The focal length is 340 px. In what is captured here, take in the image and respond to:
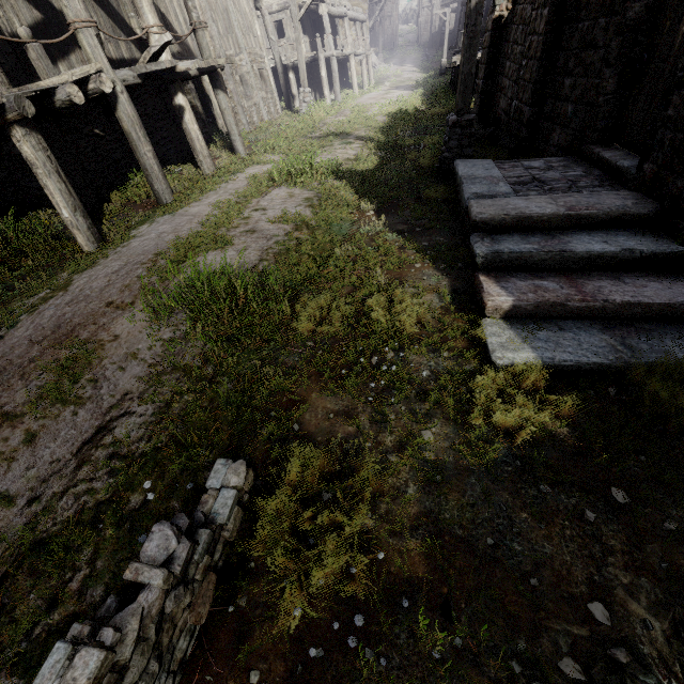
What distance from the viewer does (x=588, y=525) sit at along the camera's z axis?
8.36ft

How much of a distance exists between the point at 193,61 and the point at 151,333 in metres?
7.92

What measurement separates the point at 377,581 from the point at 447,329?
2.70 m

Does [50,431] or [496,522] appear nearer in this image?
[496,522]

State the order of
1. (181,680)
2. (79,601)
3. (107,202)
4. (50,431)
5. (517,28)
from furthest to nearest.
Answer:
(517,28) > (107,202) > (50,431) > (79,601) > (181,680)

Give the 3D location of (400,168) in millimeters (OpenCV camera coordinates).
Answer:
(1520, -4531, 8922)

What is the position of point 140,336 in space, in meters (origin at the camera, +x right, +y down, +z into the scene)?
(-2.59, -0.08, 4.40)

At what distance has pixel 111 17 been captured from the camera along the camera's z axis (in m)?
9.57

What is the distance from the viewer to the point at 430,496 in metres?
2.81

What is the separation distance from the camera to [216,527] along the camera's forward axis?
2479 millimetres

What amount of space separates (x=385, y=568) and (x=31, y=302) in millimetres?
6204

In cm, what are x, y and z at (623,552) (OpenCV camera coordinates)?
(198, 148, 241)

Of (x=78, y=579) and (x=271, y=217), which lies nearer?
(x=78, y=579)

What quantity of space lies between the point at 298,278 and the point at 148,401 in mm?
2525

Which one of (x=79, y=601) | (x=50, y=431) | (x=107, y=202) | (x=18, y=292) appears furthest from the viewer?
(x=107, y=202)

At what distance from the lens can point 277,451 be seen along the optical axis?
3.16 meters

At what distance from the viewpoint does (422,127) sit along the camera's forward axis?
13141 mm

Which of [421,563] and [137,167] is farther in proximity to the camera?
[137,167]

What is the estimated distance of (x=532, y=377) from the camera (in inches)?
131

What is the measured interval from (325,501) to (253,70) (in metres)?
21.1

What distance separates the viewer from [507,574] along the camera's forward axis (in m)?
2.38

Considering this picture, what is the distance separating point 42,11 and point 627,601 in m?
14.1

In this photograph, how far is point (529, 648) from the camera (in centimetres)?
210
